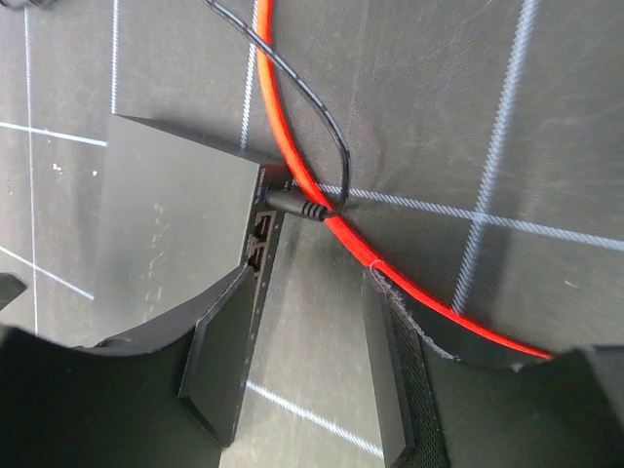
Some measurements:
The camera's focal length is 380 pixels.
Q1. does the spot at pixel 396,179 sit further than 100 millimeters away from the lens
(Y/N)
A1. Y

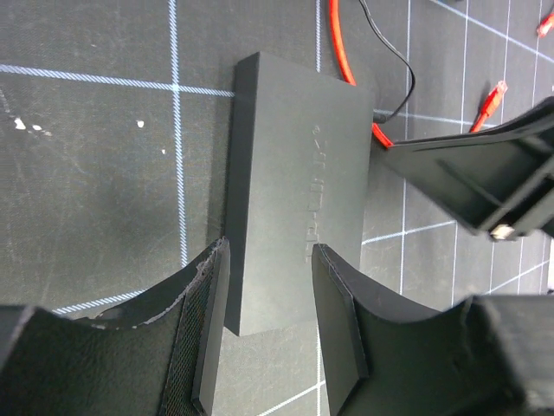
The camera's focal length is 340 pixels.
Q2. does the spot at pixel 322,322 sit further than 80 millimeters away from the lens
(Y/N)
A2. Y

